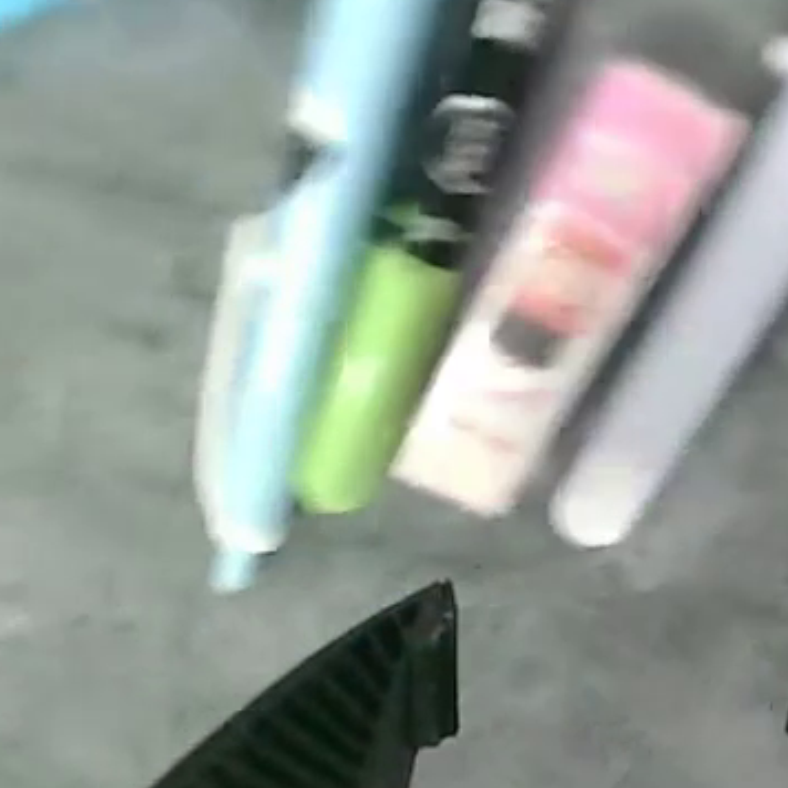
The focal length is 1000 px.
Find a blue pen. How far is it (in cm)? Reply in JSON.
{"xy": [291, 262], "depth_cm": 13.5}
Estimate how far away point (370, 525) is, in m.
0.156
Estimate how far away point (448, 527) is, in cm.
15.5
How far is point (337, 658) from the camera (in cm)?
11.4
